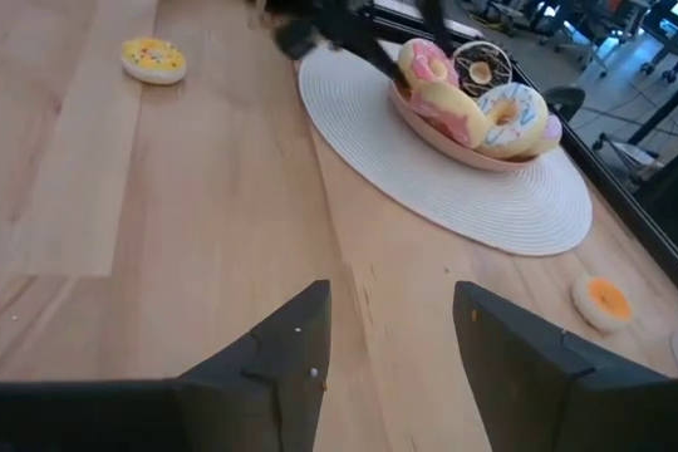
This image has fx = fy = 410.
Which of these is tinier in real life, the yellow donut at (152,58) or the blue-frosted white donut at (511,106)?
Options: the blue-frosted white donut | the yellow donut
the yellow donut
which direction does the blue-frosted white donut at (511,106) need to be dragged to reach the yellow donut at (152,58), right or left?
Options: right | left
left
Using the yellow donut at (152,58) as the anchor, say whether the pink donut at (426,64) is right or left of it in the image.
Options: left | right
right
